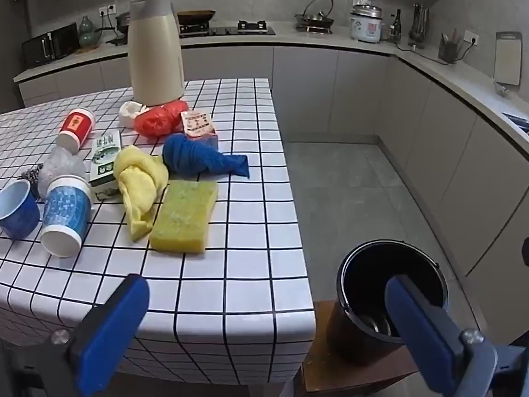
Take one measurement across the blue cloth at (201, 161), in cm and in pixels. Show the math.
True span ≈ 12.5 cm
Endpoints: (163, 148), (247, 177)
Span in the image = √((247 - 163)² + (177 - 148)²) = 89 px
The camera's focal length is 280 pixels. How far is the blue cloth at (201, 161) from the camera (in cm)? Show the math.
Distance = focal length × true span / span in the image = 280 × 12.5 / 89 = 39.3 cm
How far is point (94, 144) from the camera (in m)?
0.394
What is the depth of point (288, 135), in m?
2.049
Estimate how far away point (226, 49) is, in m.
1.590
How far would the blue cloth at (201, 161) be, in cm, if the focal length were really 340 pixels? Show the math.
Distance = focal length × true span / span in the image = 340 × 12.5 / 89 = 47.8 cm
